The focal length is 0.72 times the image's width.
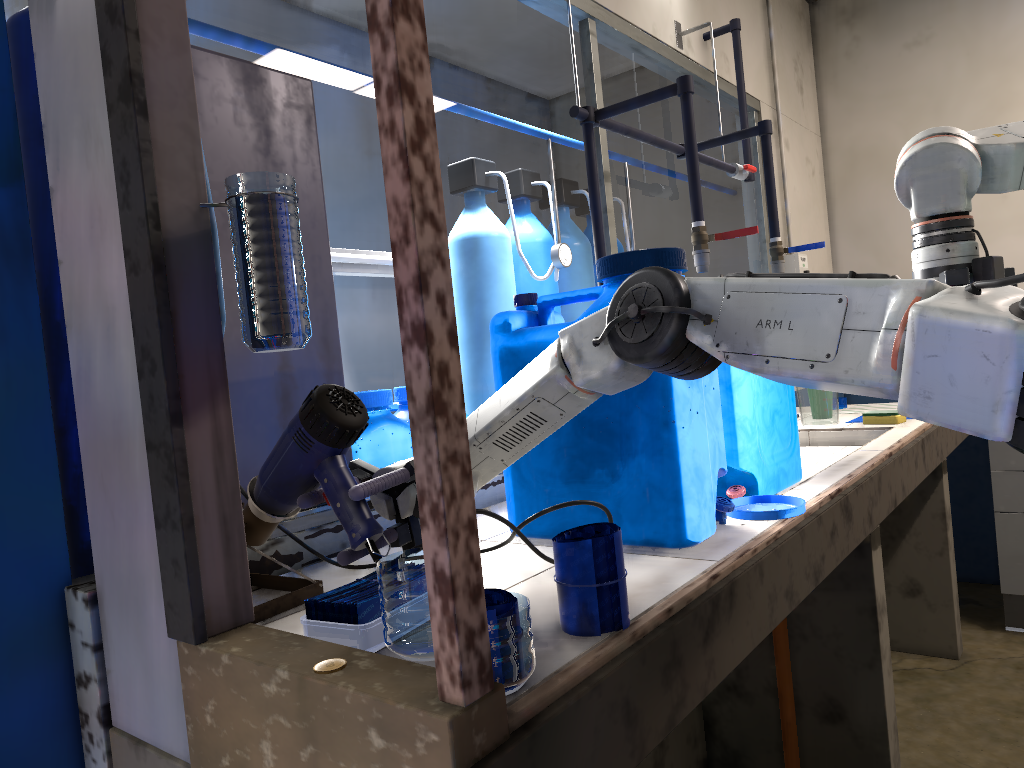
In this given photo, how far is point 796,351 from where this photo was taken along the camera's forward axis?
0.63 m

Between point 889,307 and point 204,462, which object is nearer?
point 889,307

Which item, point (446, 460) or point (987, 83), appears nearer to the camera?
point (446, 460)

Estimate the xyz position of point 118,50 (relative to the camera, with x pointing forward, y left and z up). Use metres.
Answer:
(0.701, 0.370, 0.314)

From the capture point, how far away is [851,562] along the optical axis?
169.9 cm

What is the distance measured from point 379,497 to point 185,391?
28.4cm

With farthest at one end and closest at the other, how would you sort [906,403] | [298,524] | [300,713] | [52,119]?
1. [298,524]
2. [52,119]
3. [300,713]
4. [906,403]

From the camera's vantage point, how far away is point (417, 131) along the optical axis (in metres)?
0.52

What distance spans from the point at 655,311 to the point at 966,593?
118.58 inches

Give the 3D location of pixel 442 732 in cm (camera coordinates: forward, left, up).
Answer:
(51.1, 4.8, -23.9)

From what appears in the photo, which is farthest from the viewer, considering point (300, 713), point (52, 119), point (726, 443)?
point (726, 443)

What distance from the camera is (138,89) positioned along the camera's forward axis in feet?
2.29

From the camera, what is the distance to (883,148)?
3.23 meters

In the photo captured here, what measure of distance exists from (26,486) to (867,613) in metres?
1.65

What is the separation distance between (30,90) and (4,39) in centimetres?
7.9

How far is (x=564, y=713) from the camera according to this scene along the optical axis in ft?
1.95

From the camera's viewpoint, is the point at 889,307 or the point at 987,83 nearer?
the point at 889,307

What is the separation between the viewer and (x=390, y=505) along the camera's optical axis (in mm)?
923

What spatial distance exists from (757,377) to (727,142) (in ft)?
2.44

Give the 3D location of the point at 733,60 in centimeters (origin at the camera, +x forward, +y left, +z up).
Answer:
(258.9, -76.9, 112.3)

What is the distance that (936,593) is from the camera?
2.47m

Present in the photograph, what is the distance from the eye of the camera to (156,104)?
0.72m

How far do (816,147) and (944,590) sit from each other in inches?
76.22
